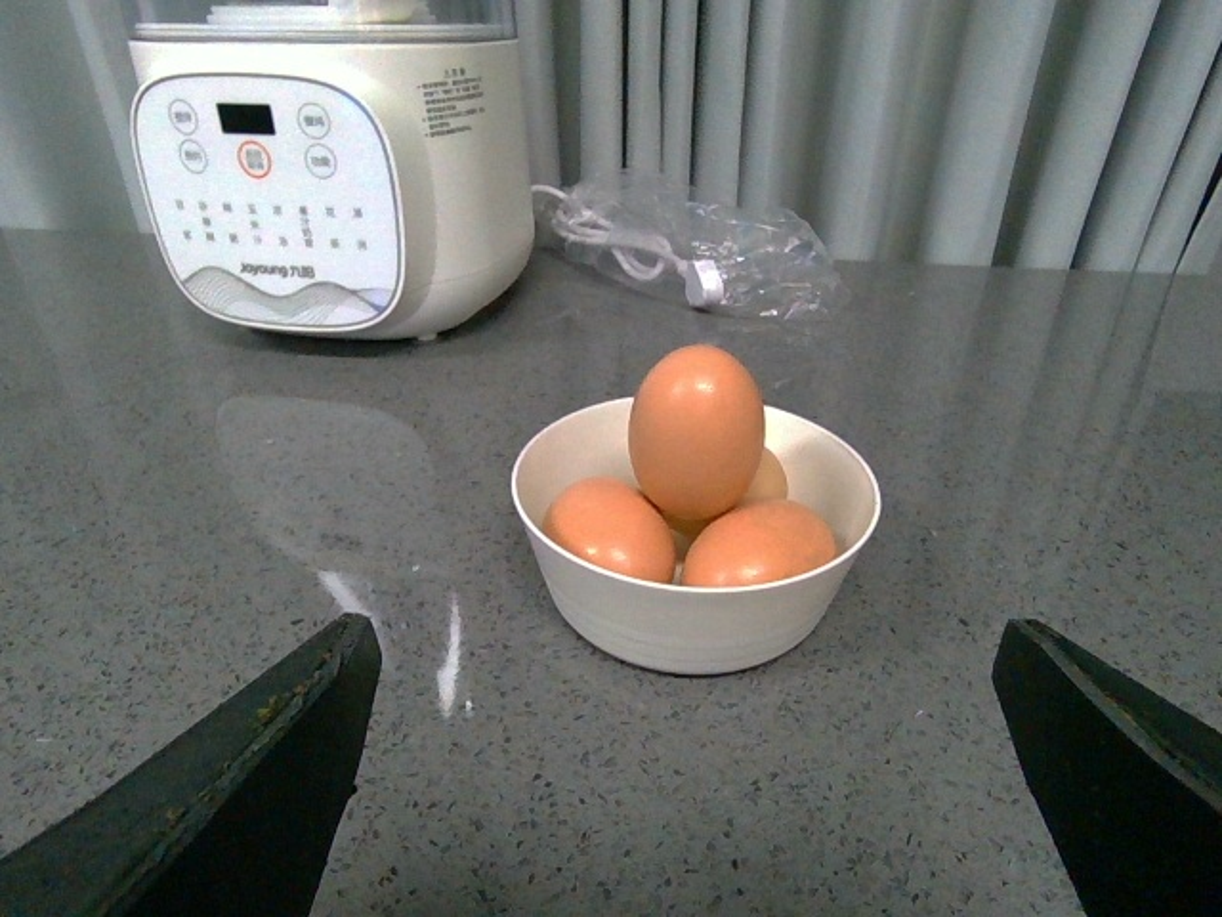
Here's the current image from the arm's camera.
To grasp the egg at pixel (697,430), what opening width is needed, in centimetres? 4.2 centimetres
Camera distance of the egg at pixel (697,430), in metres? 0.229 metres
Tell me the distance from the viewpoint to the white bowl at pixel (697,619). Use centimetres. 21.4 centimetres
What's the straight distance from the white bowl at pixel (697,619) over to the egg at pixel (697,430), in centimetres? 5.6 centimetres
